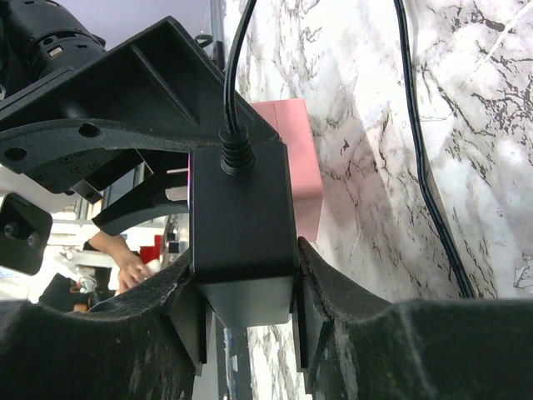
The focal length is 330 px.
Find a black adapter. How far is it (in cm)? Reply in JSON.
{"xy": [243, 228], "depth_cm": 9.1}
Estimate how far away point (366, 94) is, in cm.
17.8
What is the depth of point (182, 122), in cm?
14.8
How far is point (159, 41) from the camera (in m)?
0.153
